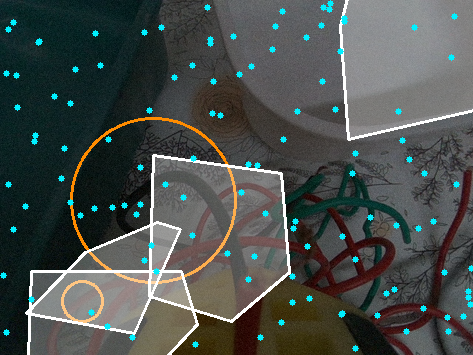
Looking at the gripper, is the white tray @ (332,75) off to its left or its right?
Right
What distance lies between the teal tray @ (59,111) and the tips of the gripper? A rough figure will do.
15 centimeters
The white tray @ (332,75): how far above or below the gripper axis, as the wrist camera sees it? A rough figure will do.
5 centimeters up
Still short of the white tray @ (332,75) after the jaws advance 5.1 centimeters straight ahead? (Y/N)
Y
